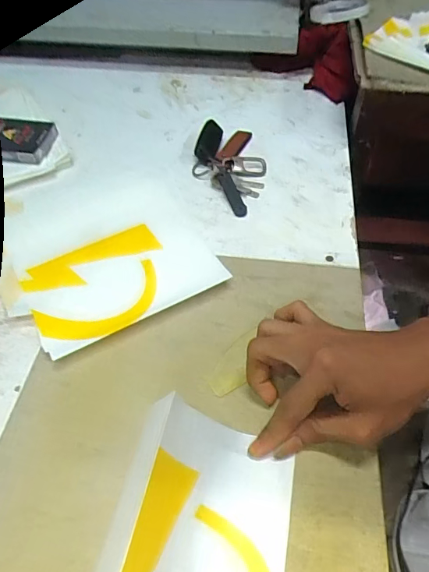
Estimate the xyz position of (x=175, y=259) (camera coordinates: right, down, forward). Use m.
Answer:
(-0.038, -0.027, 0.436)

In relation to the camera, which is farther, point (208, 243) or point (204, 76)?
point (204, 76)

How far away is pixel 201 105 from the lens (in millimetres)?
642

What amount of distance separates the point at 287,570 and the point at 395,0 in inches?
32.77

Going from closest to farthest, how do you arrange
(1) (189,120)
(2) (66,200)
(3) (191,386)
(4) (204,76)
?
(3) (191,386)
(2) (66,200)
(1) (189,120)
(4) (204,76)

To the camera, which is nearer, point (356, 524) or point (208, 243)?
point (356, 524)

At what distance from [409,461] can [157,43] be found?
649mm

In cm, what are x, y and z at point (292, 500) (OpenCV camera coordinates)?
(5.4, 14.9, 30.6)

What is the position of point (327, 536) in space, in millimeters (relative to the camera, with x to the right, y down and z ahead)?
(75, 166, 292)

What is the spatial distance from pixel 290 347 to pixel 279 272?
129 mm

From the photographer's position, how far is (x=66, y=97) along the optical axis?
65.3cm

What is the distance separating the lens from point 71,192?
1.694ft

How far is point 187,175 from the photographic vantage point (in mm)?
532

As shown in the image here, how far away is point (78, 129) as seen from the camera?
0.606 meters

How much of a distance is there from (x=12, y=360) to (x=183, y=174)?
0.284 meters

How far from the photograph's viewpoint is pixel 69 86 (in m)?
0.668

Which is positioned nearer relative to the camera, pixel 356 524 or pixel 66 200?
pixel 356 524

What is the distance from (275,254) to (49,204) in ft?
0.869

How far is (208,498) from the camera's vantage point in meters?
0.299

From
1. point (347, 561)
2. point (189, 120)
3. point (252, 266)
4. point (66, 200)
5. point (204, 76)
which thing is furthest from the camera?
point (204, 76)

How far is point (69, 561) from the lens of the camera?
283 mm

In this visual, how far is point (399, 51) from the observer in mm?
529

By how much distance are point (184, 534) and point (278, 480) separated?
75mm
